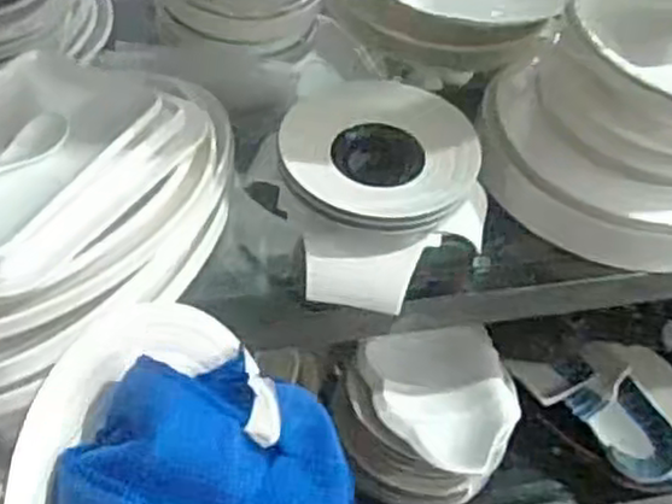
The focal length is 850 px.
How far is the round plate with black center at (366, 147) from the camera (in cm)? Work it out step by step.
Edge pixels: (278, 156), (481, 156)
Actual span ≈ 20.3 cm
Span in pixels = 481 - 278 = 203 px
Depth = focal length × actual span / span in pixels = 850 × 20.3 / 203 = 85.0 cm
